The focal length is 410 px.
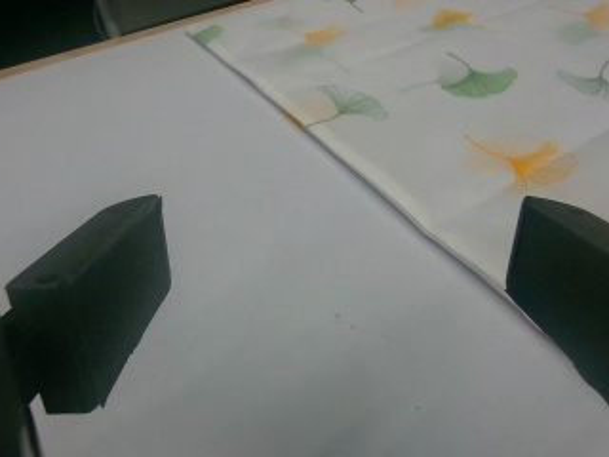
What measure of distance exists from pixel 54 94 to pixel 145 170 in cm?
15.2

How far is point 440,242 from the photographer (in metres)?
0.196

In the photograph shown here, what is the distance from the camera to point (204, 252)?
7.94 inches

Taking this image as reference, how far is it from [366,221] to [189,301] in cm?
9.3

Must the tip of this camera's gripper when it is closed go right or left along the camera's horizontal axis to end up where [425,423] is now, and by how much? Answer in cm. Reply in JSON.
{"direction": "right", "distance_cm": 3.4}

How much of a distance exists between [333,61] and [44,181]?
0.229m

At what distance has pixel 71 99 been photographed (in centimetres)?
32.6

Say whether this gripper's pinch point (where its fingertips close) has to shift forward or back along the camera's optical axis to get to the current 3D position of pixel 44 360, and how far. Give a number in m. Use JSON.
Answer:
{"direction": "back", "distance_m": 0.040}

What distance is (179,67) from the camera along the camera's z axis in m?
0.354

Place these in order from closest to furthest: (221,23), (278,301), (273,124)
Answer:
(278,301)
(273,124)
(221,23)

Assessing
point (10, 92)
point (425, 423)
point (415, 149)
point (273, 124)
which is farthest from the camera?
point (10, 92)

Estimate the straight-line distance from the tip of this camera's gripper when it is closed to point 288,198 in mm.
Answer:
119

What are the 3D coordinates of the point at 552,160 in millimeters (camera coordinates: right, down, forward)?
(142, -39, 232)

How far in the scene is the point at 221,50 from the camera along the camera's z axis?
368 mm

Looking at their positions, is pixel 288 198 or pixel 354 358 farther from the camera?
pixel 288 198

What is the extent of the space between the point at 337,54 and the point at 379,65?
0.041 meters

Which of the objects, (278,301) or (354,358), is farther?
(278,301)

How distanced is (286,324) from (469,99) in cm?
21.0

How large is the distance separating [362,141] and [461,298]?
0.122m

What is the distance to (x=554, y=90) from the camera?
284 millimetres

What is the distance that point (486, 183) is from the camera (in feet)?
0.730

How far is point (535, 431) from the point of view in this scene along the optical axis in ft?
0.444

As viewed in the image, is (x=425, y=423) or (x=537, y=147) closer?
(x=425, y=423)

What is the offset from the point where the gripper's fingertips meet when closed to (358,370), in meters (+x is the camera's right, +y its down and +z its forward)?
(0.014, 0.058, 0.047)

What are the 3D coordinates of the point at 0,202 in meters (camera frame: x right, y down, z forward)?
(-0.176, -0.015, 0.241)

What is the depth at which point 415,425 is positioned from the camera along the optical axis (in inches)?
5.47

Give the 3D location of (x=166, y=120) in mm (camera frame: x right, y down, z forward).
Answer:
(-97, -76, 293)
